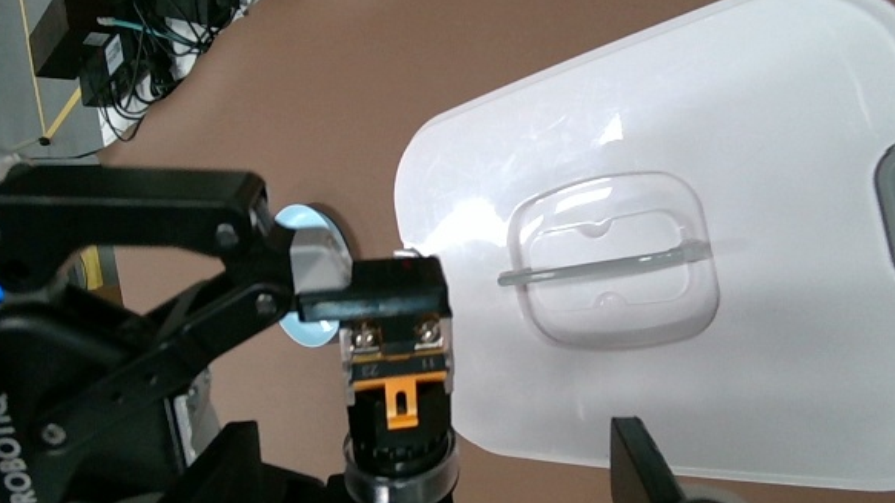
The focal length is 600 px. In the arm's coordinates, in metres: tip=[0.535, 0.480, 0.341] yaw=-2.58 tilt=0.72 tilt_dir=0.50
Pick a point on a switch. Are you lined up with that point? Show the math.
Switch: at (393, 394)
Where the gripper would land if lowered vertically: (438, 428)
Offset right in the picture ≈ -0.007 m
Offset up in the picture ≈ 0.011 m
Picture right, in the arm's axes = (cos(yaw), sin(yaw)) = (cos(-2.58), sin(-2.58)) = (-0.846, -0.533)
Picture up, in the arm's axes = (-sin(yaw), cos(yaw)) = (0.533, -0.846)
Move = offset right × picture right + offset up × picture up = -0.007 × (-0.846, -0.533) + 0.011 × (0.533, -0.846) = (0.012, -0.006) m
Goal = tip + move = (0.535, 0.480) + (0.012, -0.006) = (0.547, 0.474) m
Length of the move = √(0.012² + (-0.006)²) = 0.013 m
Lined up (within 0.02 m)? 0.013 < 0.02, so yes
